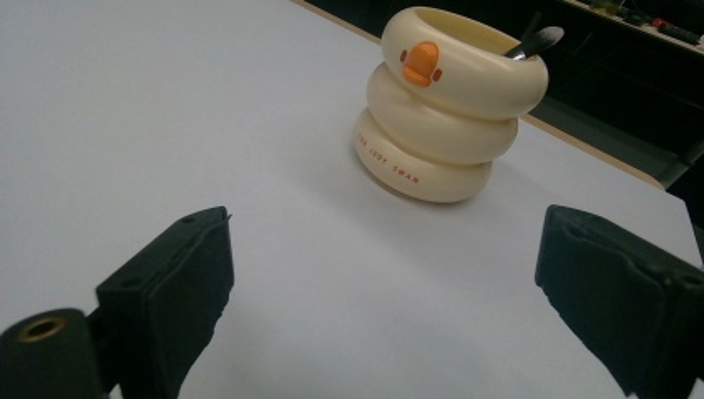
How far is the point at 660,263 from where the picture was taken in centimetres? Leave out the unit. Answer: 6.3
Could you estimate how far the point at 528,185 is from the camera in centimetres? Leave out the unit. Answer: 30.6
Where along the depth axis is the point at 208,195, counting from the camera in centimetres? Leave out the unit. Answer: 19.5
